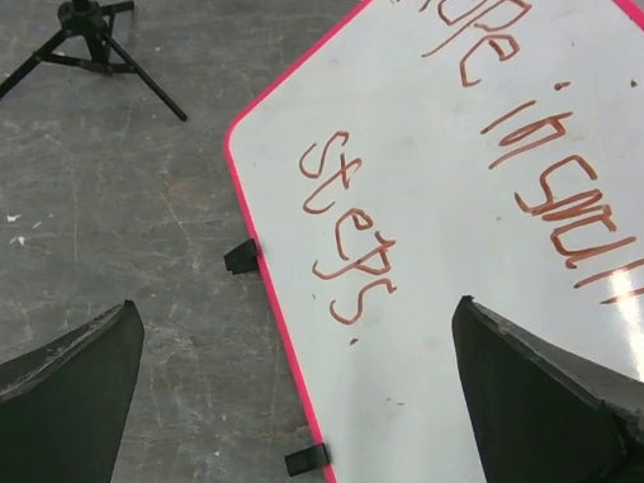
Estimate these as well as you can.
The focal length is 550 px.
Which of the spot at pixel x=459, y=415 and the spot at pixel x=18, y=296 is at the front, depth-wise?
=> The spot at pixel x=459, y=415
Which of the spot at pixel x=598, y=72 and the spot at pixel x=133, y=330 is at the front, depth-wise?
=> The spot at pixel x=133, y=330
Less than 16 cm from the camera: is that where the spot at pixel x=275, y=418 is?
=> No
